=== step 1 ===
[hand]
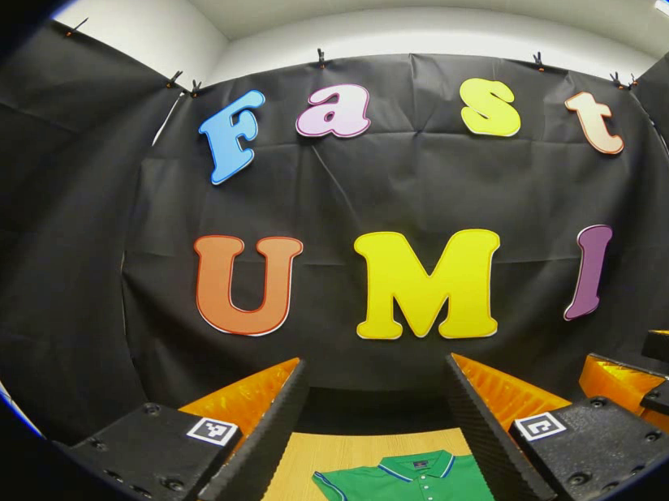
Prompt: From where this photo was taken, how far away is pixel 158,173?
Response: Approx. 22.2 inches.

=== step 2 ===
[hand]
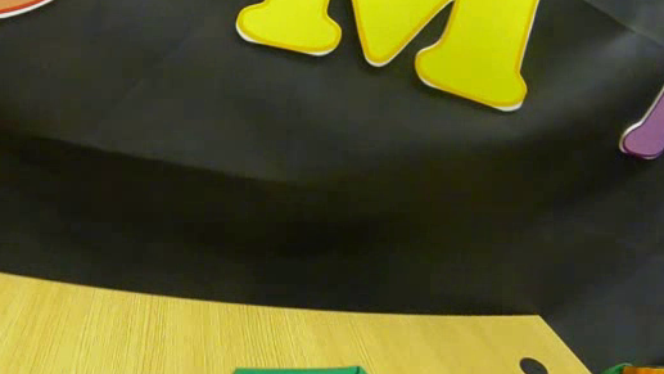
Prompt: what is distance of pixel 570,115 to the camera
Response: Approx. 17.0 inches.

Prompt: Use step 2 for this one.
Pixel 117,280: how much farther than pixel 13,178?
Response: Approx. 3.3 inches.

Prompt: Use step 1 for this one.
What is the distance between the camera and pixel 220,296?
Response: Approx. 21.2 inches.

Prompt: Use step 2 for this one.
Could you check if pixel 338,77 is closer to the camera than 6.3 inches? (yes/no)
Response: No.

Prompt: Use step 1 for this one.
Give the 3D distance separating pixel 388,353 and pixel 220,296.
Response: Approx. 15.4 inches.

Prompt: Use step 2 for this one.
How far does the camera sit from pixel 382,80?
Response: Approx. 14.7 inches.

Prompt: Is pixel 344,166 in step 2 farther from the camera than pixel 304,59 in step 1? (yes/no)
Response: No.

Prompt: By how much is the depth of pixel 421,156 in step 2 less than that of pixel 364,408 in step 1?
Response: 3.2 inches.

